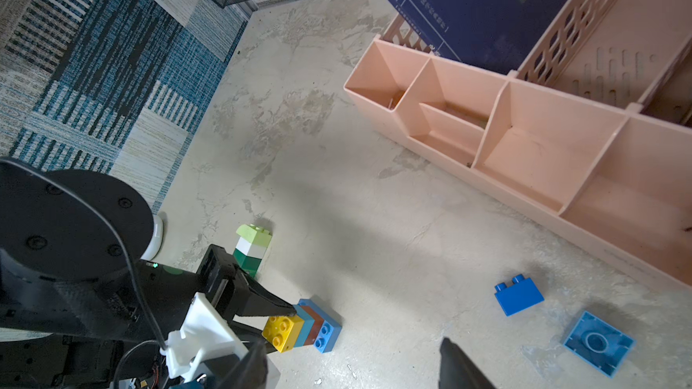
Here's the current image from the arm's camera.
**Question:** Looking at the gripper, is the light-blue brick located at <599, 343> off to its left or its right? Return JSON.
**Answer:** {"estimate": "right"}

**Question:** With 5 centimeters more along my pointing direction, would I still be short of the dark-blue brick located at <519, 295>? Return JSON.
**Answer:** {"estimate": true}

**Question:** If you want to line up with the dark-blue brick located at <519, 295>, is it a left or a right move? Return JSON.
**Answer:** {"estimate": "right"}

